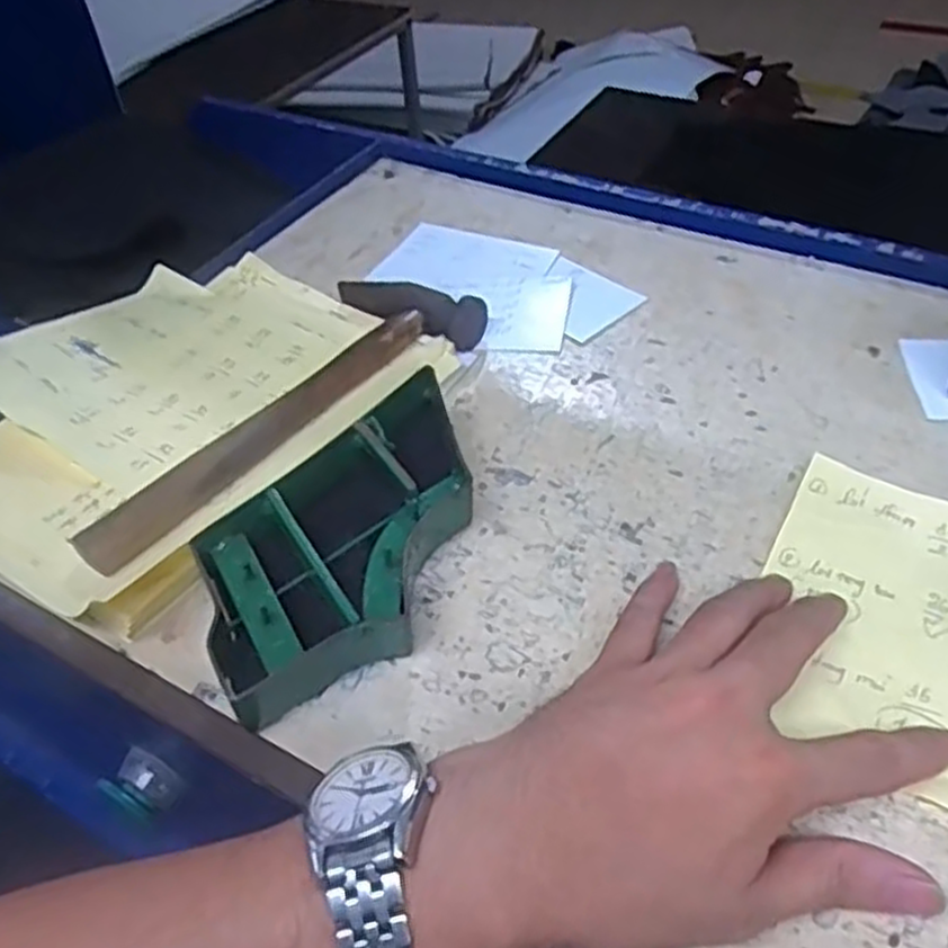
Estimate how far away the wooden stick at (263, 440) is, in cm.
43.4
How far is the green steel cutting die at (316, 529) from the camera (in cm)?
37.9
